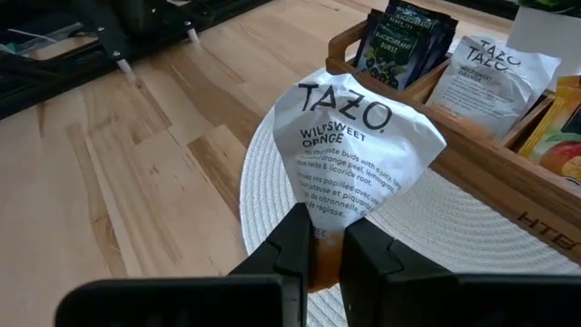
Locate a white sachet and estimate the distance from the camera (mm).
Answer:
[357, 149], 89 mm

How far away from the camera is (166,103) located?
0.352 m

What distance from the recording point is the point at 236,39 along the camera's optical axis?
0.429 m

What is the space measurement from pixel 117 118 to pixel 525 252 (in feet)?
1.346

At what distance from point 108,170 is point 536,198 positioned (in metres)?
0.357

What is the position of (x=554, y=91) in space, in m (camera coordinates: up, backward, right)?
(0.051, -0.204, 0.179)

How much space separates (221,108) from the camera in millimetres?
332

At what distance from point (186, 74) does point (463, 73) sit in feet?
1.054

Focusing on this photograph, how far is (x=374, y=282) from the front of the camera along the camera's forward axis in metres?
0.062

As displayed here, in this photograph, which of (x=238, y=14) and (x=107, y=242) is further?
(x=238, y=14)

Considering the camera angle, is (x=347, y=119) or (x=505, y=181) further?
(x=505, y=181)

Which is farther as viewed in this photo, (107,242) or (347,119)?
(107,242)

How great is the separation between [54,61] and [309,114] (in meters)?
0.490

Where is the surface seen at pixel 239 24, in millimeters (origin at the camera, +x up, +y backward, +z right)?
(220, -460, -92)

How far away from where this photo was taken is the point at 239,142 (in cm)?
29.4

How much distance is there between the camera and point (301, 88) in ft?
0.321

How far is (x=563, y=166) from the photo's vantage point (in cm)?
18.2

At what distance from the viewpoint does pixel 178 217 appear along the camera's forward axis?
247 millimetres
